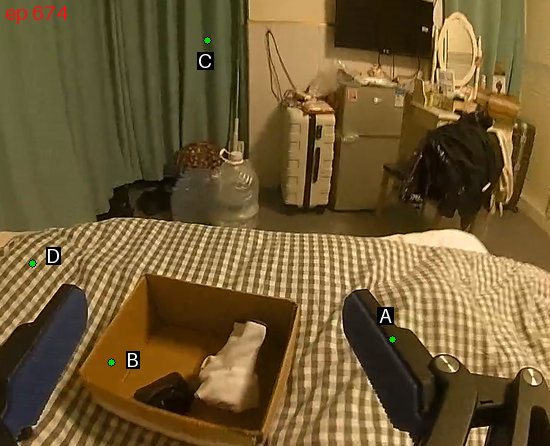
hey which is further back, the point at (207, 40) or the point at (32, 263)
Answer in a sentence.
Ranking the point at (207, 40) and the point at (32, 263) by depth, the farther comes out as the point at (207, 40).

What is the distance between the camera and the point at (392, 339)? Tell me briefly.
From the lens, the point at (392, 339) is about 0.099m away.

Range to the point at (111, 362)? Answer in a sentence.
Along the camera's viewing axis, the point at (111, 362) is 0.376m out.

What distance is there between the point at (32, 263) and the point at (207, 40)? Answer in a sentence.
The distance separating the point at (32, 263) and the point at (207, 40) is roughly 1.987m.

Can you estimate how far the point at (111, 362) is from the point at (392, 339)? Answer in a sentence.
The estimated distance from the point at (111, 362) to the point at (392, 339) is 0.392m.

